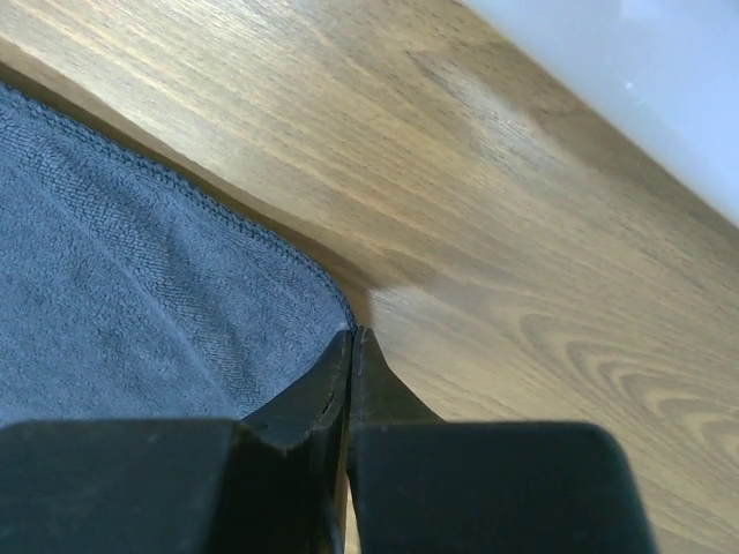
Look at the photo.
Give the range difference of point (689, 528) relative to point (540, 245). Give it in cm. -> 5.9 centimetres
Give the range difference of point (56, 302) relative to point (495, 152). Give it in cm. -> 3.0 centimetres
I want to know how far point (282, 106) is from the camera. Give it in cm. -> 14.2 centimetres
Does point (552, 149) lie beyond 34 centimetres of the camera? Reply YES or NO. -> NO
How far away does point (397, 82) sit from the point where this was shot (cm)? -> 13.7 centimetres
